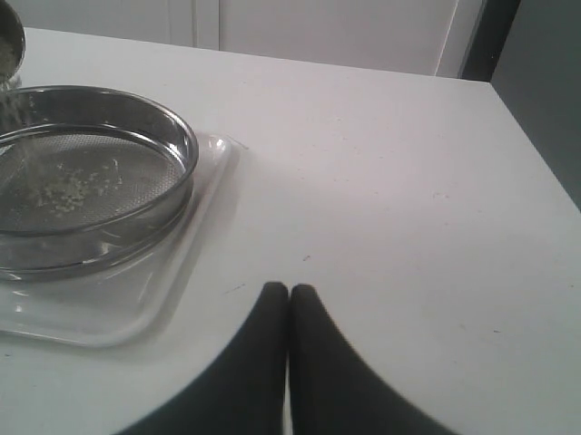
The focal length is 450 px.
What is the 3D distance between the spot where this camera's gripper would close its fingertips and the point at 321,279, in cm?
21.7

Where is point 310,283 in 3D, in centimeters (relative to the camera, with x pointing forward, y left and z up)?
(33.1, -1.6, -6.2)

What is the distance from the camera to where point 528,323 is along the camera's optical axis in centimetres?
31.8

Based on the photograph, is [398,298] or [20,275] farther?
[398,298]

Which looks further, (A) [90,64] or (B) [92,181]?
(A) [90,64]

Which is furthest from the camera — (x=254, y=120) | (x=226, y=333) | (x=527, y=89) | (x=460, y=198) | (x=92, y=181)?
(x=527, y=89)

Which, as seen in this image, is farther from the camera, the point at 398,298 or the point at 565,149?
the point at 565,149

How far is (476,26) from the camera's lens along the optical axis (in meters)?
0.78

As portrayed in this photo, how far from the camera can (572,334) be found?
314 mm

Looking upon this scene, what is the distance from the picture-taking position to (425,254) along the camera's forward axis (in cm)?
36.6

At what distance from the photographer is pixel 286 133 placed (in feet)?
1.66

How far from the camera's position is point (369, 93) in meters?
0.61

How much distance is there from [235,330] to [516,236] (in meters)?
0.26

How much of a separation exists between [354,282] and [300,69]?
0.42 metres

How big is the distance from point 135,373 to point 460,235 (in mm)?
279

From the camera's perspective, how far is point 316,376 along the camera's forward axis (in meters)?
0.07

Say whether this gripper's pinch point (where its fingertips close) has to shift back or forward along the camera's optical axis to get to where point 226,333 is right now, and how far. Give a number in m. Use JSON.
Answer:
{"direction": "forward", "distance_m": 0.171}

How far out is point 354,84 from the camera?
0.64 meters

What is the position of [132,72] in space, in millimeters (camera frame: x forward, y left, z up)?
(606, 210, 172)

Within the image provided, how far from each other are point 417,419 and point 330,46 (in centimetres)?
82.0

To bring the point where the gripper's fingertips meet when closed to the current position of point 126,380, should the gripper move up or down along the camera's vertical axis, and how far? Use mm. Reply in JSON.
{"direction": "down", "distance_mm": 73}

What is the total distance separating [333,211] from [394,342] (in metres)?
0.14

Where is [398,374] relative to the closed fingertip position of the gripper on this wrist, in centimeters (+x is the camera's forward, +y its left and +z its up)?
(15.7, -6.7, -7.6)

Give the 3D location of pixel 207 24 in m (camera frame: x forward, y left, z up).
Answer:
(0.820, 0.149, 0.320)

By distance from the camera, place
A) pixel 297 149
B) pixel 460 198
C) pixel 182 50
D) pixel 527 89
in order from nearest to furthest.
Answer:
pixel 460 198
pixel 297 149
pixel 527 89
pixel 182 50

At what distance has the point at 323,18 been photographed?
31.24 inches

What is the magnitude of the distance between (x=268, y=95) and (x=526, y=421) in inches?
17.63
